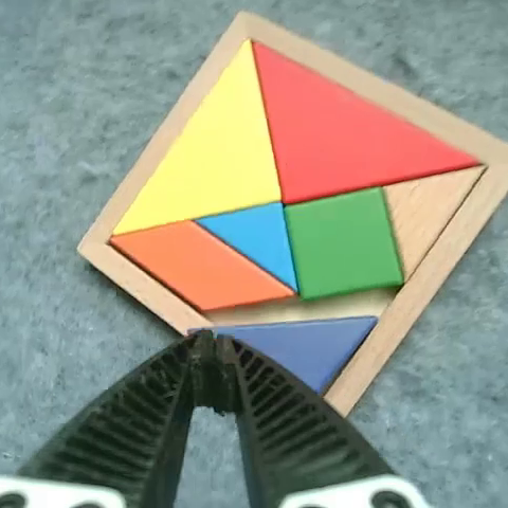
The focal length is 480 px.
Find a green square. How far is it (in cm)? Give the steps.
Location: (341, 242)
Endpoints: (292, 255), (394, 235)
Span in the image = √((394 − 292)² + (255 − 235)²) = 104 px
Real span ≈ 3.5 cm
Distance from the camera = focal length × real span / span in the image = 480 × 3.5 / 104 = 16.2 cm
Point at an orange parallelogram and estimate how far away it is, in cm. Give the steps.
Location: (198, 264)
Endpoints: (180, 297), (219, 241)
Span in the image = √((219 − 180)² + (297 − 241)²) = 68 px
Real span ≈ 2.5 cm
Distance from the camera = focal length × real span / span in the image = 480 × 2.5 / 68 = 17.6 cm
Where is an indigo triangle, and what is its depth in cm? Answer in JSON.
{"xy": [309, 344], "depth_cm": 16.7}
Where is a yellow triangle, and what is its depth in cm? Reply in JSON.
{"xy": [209, 158], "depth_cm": 18.2}
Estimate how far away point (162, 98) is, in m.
0.20
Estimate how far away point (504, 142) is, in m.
0.17
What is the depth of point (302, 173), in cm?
17.3
